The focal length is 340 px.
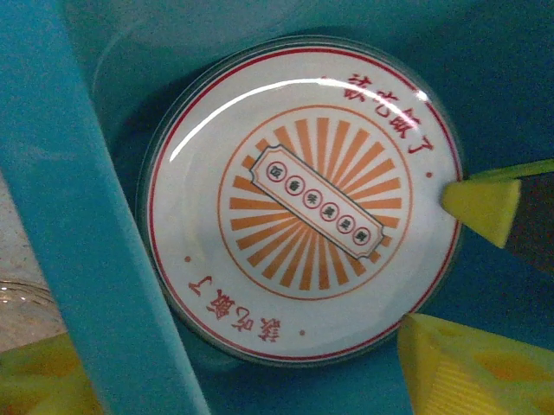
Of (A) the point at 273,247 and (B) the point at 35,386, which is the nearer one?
(B) the point at 35,386

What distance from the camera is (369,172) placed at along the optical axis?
0.187m

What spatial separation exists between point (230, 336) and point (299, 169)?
0.096 meters

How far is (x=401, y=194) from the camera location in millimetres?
192

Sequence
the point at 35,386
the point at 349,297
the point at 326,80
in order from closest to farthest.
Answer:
1. the point at 35,386
2. the point at 326,80
3. the point at 349,297

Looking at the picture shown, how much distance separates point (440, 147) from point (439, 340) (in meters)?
0.139

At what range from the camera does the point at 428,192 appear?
0.191 m

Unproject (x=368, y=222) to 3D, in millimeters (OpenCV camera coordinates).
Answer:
(52, 9, 191)

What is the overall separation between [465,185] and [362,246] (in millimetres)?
63

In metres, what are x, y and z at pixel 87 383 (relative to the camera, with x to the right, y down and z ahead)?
(-0.033, 0.031, 0.058)

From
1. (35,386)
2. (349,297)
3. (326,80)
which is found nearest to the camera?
(35,386)

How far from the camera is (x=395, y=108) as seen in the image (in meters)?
0.178

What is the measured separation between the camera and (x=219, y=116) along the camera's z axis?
6.61 inches

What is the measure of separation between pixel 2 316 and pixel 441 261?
0.252 metres

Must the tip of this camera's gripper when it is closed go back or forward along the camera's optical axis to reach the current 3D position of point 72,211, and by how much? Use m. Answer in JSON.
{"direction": "back", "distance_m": 0.042}

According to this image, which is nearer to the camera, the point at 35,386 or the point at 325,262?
the point at 35,386

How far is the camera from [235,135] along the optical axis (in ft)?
0.566

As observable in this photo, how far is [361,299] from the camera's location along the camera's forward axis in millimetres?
192

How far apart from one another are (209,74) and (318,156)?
2.71 inches

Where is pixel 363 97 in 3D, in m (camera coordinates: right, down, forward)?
(0.045, -0.057, 0.175)

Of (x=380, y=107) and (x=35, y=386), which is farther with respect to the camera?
(x=380, y=107)

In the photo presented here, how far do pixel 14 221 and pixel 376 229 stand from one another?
20.9 cm

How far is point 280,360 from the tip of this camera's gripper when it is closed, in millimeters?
100

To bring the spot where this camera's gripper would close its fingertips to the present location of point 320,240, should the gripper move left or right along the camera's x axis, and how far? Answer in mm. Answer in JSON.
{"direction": "right", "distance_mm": 23}

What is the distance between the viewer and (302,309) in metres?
0.188

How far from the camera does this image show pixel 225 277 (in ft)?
0.595

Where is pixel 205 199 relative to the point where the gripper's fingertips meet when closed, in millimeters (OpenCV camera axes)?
(-38, -38, 82)
